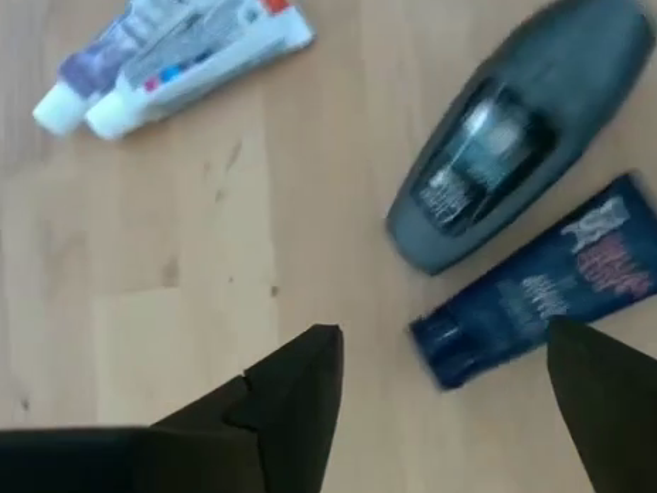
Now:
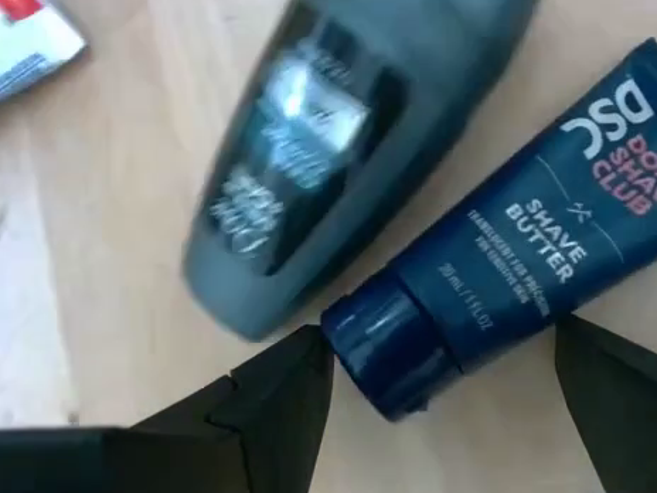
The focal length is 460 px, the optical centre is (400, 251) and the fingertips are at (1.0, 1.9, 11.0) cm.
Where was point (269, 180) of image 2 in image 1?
[461, 183]
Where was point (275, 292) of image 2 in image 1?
[454, 248]
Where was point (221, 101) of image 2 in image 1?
[405, 95]
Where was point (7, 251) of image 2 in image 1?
[241, 172]
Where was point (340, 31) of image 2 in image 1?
[510, 93]
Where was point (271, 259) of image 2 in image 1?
[458, 228]
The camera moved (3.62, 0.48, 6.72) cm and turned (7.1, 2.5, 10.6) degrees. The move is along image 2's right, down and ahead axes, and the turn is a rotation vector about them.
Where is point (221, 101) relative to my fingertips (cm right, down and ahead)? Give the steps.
In image 1: (405, 95)
Lens distortion: small
Without the rotation = (405, 95) rotated by (-7.1, -2.5, -10.6) degrees = (362, 159)
Shift in x = 362 - 221 = 141 px
Pixels from centre = 362 - 400 = -38 px
Depth = (focal length * move right - pixels from centre * move ahead) / shift = (460 * 3.62 - (-38) * 6.72) / 141 = (1665.2 - (-255.36)) / 141 = 1920.56 / 141 = 13.6 cm
Right of the camera = (x - centre x) * depth / focal length = (221 - 400) * 13.6 / 460 = -5.3 cm
Down from the camera = (y - centre y) * depth / focal length = (101 - 251) * 13.6 / 460 = -4.4 cm
Offset = (right, down, depth) - fingertips = (-5.3, -4.4, 13.6) - (1.0, 1.9, 11.0) = (-6.3, -6.3, 2.6) cm
Between the fingers? no
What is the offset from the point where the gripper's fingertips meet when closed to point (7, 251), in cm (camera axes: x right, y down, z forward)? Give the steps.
In image 1: (241, 172)
Lens distortion: small
Without the rotation = (241, 172) rotated by (-7.1, -2.5, -10.6) degrees = (213, 261)
Shift in x = 213 - 7 = 206 px
Pixels from centre = 213 - 400 = -187 px
Depth = (focal length * move right - pixels from centre * move ahead) / shift = (460 * 3.62 - (-187) * 6.72) / 206 = (1665.2 - (-1256.64)) / 206 = 2921.84 / 206 = 14.2 cm
Right of the camera ≈ -12.3 cm
Down from the camera ≈ 0.0 cm
Offset = (right, down, depth) - fingertips = (-12.3, 0.0, 14.2) - (1.0, 1.9, 11.0) = (-13.3, -1.9, 3.2) cm
Between the fingers? no
